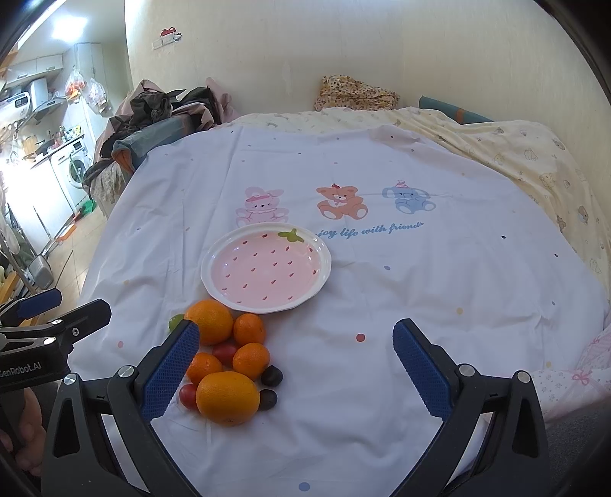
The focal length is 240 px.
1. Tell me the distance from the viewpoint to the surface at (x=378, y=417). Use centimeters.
Maybe 18.4 cm.
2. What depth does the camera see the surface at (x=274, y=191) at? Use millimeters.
Around 541 mm.
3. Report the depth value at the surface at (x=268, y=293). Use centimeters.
That's 34.2 cm.
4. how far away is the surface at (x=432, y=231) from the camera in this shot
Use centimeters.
Its depth is about 39.4 cm.
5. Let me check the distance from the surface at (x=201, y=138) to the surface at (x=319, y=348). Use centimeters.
It's about 82.6 cm.
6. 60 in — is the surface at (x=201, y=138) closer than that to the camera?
Yes
